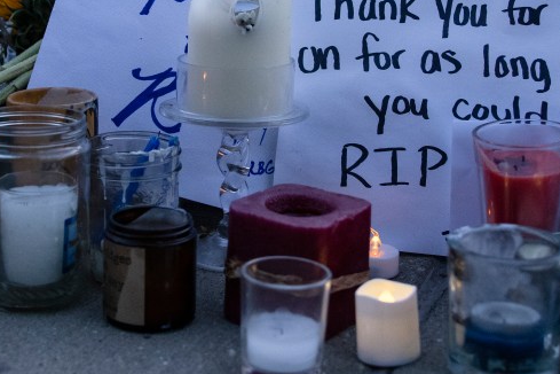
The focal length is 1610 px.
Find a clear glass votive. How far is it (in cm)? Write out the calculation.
Location: (25, 207)
Endpoints: (25, 308), (28, 110)
Size in the image = sqrt((28 - 25)**2 + (308 - 110)**2) = 198 px
Real size ~ 13.0 cm
Depth = focal length * real size / size in the image = 1610 * 13.0 / 198 = 105.7 cm
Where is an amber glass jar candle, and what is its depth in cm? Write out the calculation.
Location: (149, 269)
Endpoints: (148, 332), (149, 205)
Size in the image = sqrt((149 - 148)**2 + (332 - 205)**2) = 127 px
Real size ~ 8.0 cm
Depth = focal length * real size / size in the image = 1610 * 8.0 / 127 = 101.4 cm
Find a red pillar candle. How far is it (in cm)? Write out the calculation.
Location: (304, 239)
Endpoints: (228, 224), (368, 258)
Size in the image = sqrt((368 - 228)**2 + (258 - 224)**2) = 144 px
Real size ~ 9.1 cm
Depth = focal length * real size / size in the image = 1610 * 9.1 / 144 = 101.7 cm
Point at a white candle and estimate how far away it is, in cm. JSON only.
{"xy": [238, 48], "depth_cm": 107.8}
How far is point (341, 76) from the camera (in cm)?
117.6
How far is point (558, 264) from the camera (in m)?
0.934
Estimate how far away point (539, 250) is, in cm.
95.3
